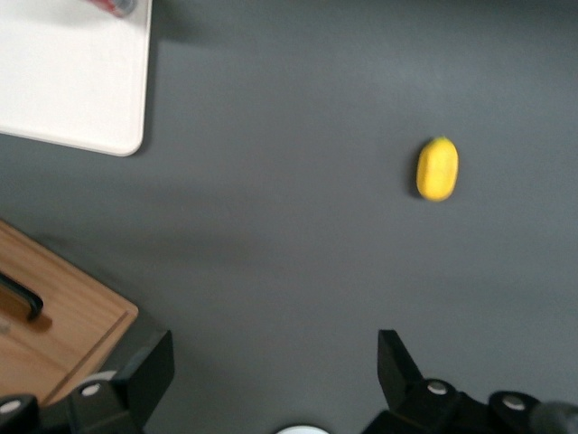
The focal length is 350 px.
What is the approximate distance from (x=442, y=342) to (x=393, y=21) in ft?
1.671

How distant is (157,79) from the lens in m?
0.474

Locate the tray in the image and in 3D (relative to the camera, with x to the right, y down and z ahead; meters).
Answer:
(81, 90), at (-0.292, -0.175, 0.477)

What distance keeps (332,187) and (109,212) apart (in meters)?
0.341

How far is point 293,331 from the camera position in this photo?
23.21 inches

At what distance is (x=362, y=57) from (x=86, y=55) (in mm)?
372

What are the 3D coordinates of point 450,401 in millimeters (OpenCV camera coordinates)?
(40, 47, 89)

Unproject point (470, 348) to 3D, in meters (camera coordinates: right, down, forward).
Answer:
(0.308, 0.228, 0.600)

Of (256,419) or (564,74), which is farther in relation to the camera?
(256,419)

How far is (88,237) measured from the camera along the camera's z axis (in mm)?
540

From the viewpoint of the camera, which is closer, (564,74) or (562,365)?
(564,74)

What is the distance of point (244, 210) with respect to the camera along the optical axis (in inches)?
20.79

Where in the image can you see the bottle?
(116,6)

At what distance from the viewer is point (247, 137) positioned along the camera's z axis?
49.7 centimetres

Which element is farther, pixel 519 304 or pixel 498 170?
pixel 519 304

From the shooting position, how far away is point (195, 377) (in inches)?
24.31

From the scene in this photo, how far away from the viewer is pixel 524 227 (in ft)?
1.755

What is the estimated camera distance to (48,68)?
0.469 meters

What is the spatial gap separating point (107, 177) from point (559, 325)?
77.1cm
